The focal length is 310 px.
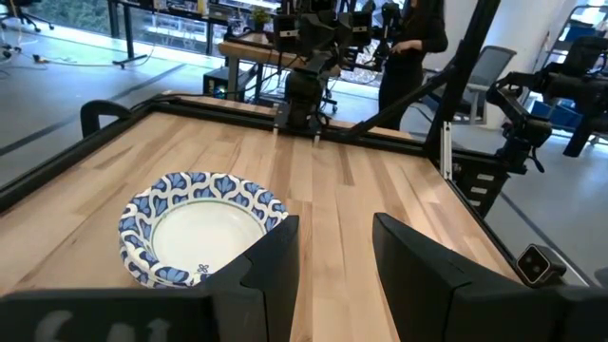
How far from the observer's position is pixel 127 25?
435.4cm

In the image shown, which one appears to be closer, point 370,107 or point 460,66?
point 460,66

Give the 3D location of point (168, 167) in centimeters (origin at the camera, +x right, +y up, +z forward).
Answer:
(-25.1, 1.2, 55.6)

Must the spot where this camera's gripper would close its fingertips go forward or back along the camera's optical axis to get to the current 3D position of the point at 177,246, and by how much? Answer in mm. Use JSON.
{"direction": "forward", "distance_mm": 237}

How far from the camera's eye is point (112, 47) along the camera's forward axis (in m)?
4.742

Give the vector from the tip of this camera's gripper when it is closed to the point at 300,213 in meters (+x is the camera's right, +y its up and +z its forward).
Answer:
(-0.021, -0.045, 0.396)

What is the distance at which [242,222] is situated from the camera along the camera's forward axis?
1.324 ft

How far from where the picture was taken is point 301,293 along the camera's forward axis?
14.42 inches

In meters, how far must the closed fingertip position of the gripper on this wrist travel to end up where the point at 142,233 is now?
0.275

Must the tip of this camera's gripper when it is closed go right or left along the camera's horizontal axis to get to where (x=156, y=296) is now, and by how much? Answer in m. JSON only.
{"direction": "left", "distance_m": 0.027}

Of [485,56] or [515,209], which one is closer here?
[515,209]

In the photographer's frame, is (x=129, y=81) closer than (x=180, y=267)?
No

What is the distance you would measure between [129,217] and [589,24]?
5.098m

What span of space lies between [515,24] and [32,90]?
516.7cm

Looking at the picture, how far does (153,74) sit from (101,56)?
0.978 metres

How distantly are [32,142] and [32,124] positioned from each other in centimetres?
35.4

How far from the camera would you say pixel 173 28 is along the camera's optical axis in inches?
175.64

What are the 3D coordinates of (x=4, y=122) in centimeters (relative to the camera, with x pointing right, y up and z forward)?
(-233.4, 40.3, 235.1)

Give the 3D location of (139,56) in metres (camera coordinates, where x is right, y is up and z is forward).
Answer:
(-2.513, 1.762, 4.565)

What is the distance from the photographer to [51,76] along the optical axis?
3396mm

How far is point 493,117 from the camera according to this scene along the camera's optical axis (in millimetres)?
3382

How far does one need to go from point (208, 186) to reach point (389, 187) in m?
0.380

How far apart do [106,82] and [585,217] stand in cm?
505.7

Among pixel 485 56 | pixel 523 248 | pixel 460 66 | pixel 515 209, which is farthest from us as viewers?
pixel 485 56

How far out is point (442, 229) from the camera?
0.540 metres

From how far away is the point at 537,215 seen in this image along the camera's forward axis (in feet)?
8.402

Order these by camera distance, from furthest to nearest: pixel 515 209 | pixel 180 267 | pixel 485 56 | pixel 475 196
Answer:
pixel 485 56
pixel 515 209
pixel 475 196
pixel 180 267
